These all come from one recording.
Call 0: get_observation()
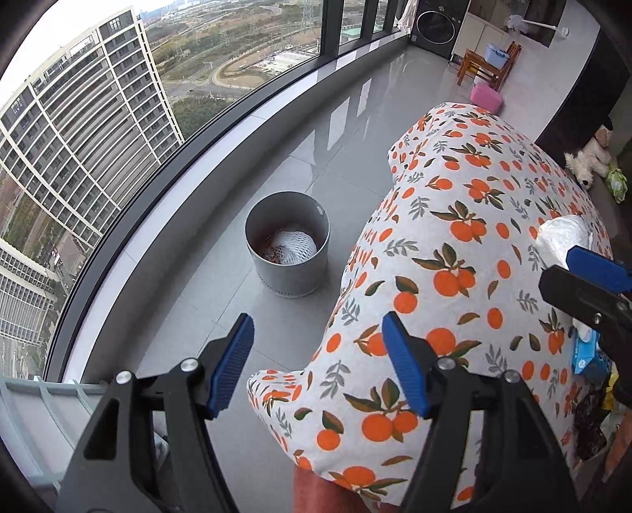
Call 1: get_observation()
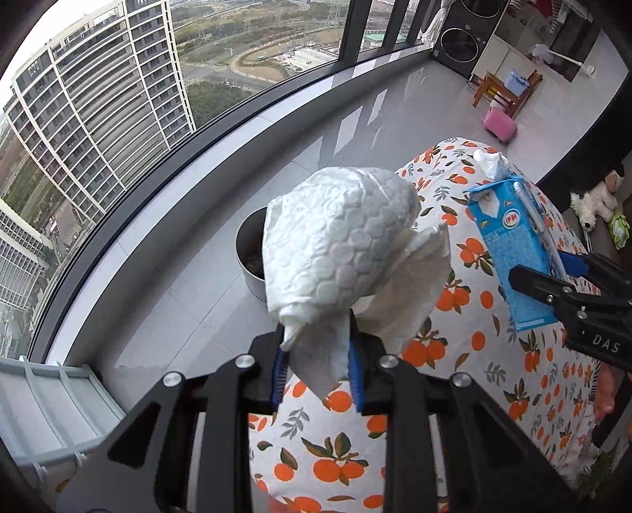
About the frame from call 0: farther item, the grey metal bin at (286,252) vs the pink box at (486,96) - the pink box
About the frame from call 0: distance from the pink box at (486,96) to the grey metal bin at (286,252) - 222.6 centimetres
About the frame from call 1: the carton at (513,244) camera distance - 12.9 centimetres
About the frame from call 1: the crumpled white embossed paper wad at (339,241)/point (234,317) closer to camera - the crumpled white embossed paper wad at (339,241)
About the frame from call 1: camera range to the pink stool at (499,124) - 145.6 centimetres
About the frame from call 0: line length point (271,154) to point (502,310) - 117.3 centimetres
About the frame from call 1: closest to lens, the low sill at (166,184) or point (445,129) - the low sill at (166,184)
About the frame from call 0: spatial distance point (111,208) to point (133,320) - 44.6 centimetres
